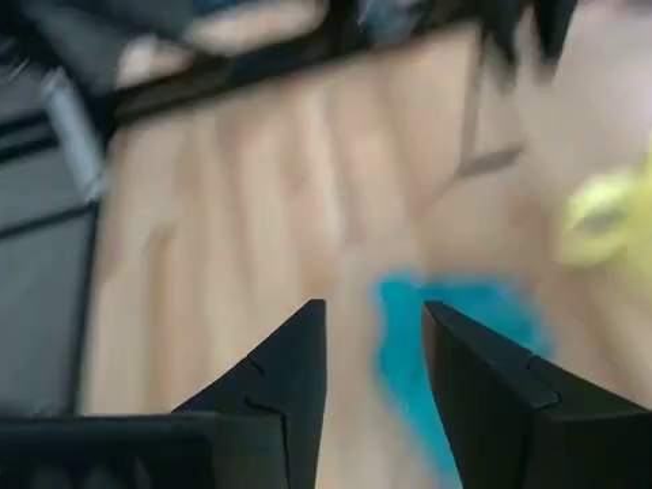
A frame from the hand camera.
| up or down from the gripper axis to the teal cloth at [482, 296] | down |
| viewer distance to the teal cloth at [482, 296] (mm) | 357 |
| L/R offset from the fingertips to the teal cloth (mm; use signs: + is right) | 102 |
